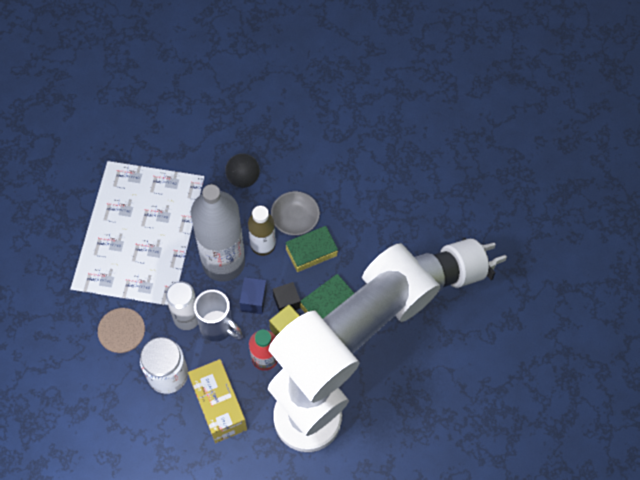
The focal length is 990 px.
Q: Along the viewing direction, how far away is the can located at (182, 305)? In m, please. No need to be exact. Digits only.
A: 1.8
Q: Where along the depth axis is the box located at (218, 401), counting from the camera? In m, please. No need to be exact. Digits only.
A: 1.8
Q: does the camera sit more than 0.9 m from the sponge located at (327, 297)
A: yes
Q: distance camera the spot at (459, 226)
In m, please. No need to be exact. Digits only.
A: 2.1
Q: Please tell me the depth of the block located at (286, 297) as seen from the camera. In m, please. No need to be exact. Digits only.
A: 1.9
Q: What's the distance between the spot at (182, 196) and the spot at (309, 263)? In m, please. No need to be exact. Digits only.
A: 0.3
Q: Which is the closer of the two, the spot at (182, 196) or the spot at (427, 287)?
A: spot at (427, 287)
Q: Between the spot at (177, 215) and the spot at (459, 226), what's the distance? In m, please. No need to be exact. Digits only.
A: 0.6
